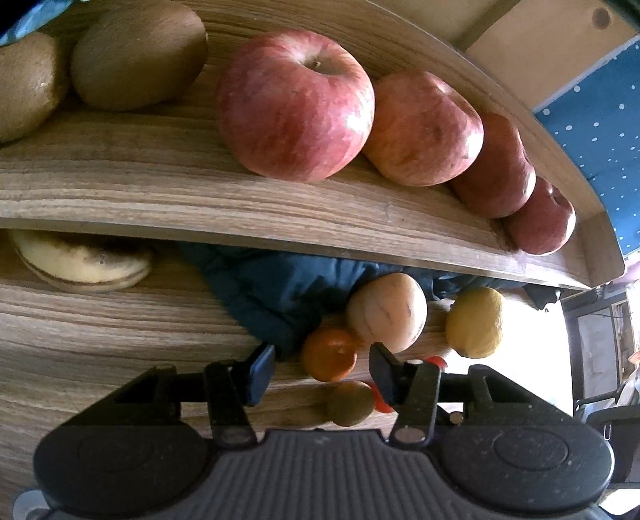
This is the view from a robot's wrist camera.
Between the spot at [336, 176] and the spot at [186, 150], which is nearer the lens?
spot at [186, 150]

For this photo, is the spot at [193, 305] or the spot at [235, 67] closer to the camera?
spot at [235, 67]

Compute the depth of the spot at [504, 313] in camera coordinates. (in m)
0.201

I'm trying to figure out if the spot at [101, 375] or the spot at [150, 89] is closer to the camera. Which?
spot at [150, 89]

How long would a straight line from the spot at [101, 375] to the spot at [186, 150] be (m)?
0.124

Using depth, how far is the spot at [193, 305] from the spot at [504, 313] (m)?
0.222

